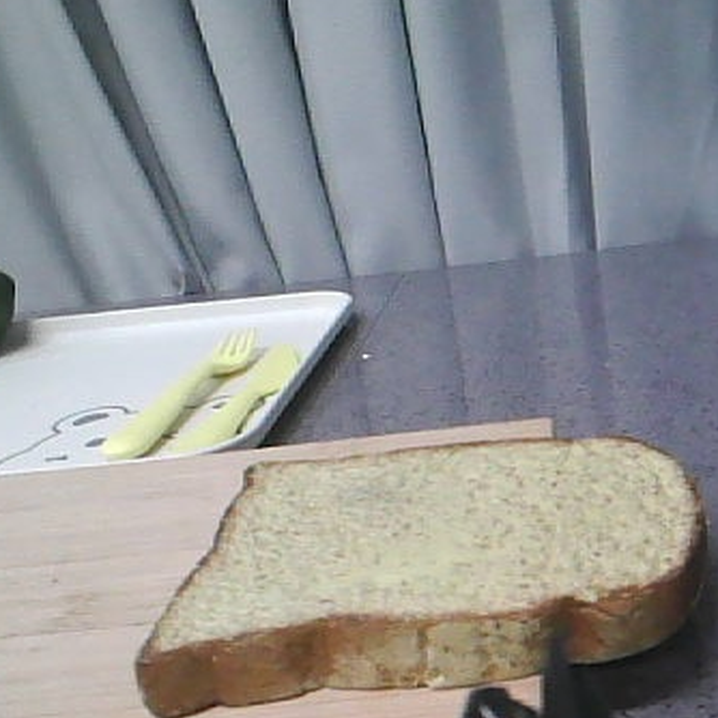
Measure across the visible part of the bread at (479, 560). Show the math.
Physical span: about 13.9 cm
Opposite edges: (175, 595), (704, 536)
Apparent span = sqrt((704 - 175)^2 + (595 - 536)^2) = 532 px
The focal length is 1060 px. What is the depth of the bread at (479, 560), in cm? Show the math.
Depth = focal length * physical span / apparent span = 1060 * 13.9 / 532 = 27.7 cm
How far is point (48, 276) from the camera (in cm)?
77.8
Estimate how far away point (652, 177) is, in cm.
72.7
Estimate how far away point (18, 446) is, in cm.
50.3
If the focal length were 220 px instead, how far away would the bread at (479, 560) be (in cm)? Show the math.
Depth = focal length * physical span / apparent span = 220 * 13.9 / 532 = 5.7 cm
